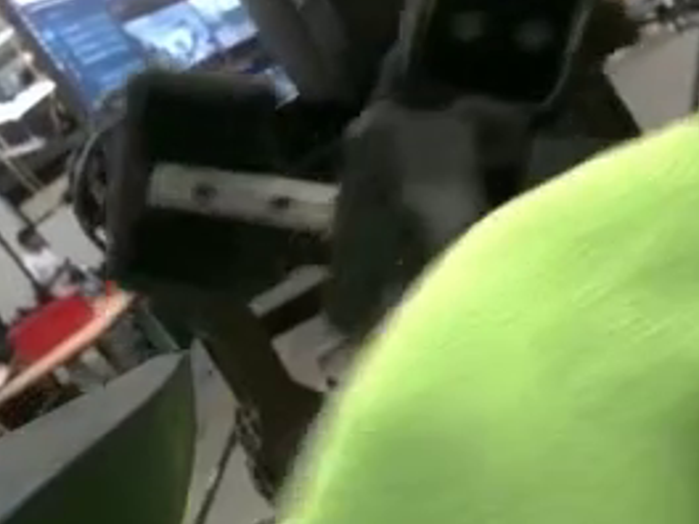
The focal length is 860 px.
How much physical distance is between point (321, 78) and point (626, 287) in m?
0.183

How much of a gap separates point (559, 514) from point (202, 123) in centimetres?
14.8

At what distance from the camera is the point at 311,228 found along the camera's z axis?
0.737 feet

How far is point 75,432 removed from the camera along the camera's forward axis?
0.080m

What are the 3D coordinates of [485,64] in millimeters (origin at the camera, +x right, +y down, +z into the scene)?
(36, -53, 225)

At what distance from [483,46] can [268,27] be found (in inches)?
3.35

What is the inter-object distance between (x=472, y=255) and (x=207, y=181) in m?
0.119

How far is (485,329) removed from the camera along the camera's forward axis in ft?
0.366

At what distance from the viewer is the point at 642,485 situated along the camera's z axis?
0.104 metres

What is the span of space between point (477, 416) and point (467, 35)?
0.138 metres

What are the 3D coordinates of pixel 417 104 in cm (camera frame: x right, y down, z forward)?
(1.9, -4.3, 23.1)

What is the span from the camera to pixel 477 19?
0.218 m

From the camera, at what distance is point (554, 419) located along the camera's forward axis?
0.107m

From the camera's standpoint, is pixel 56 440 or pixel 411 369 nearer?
pixel 56 440

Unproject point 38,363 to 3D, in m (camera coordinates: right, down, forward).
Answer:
(-1.647, 0.541, 4.703)

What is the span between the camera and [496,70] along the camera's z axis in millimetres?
227

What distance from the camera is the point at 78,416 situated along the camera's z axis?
0.085m

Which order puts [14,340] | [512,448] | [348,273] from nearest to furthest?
[512,448]
[348,273]
[14,340]

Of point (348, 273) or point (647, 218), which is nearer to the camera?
point (647, 218)

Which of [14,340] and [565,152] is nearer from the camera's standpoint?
[565,152]

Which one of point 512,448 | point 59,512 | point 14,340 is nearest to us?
point 59,512

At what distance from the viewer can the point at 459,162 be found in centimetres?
22.2
